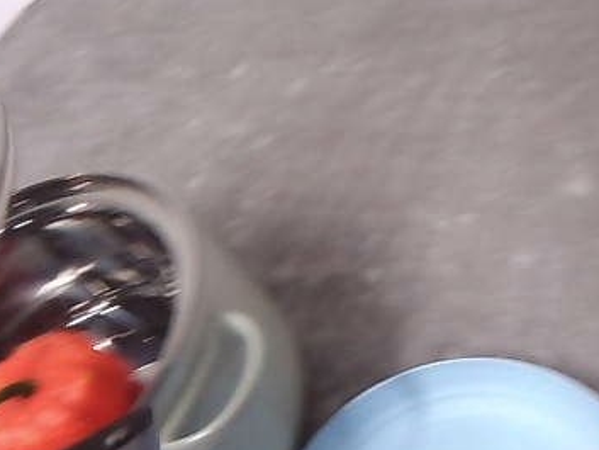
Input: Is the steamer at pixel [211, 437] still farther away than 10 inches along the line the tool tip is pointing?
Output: Nope.
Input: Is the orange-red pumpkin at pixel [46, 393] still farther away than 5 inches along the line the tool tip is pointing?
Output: Yep.
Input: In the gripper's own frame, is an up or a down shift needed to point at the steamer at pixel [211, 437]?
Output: down
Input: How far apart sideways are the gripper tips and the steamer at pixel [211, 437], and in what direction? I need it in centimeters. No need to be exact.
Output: left: 7
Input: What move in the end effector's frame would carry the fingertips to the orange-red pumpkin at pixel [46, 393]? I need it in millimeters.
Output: left: 170, down: 121, forward: 225
